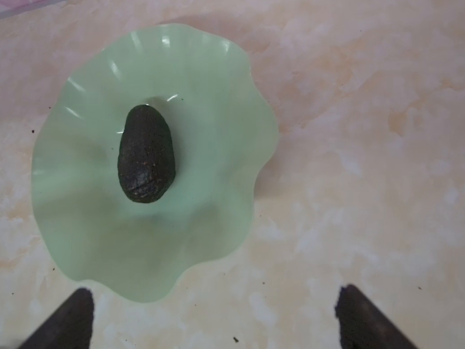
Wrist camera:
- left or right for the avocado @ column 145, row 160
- Left.
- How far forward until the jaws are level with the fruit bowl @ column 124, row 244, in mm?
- 130 millimetres.
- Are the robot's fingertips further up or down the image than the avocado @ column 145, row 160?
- Down.
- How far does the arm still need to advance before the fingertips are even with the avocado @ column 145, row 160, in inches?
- 6.4 inches.
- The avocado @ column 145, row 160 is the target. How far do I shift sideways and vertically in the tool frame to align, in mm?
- 56 millimetres left, 53 millimetres down.
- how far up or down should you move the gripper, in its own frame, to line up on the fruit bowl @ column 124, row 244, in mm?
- 112 millimetres down.
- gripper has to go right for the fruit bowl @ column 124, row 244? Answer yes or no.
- No.
